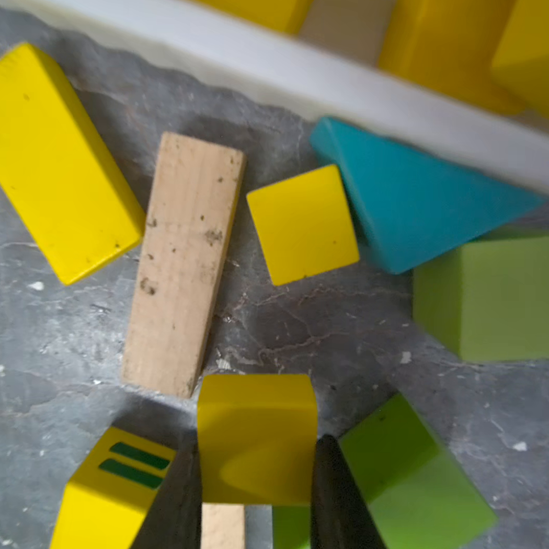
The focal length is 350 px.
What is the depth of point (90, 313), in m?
0.128
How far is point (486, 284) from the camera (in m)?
0.088
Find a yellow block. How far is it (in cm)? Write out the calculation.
Pixel: (258, 416)
Opposite edges: (197, 440), (316, 440)
Size in pixels = 316 - 197 = 119 px
Actual size: about 2.9 cm
Distance = focal length * actual size / size in pixels = 350 * 2.9 / 119 = 8.5 cm
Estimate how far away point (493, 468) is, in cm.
13.0
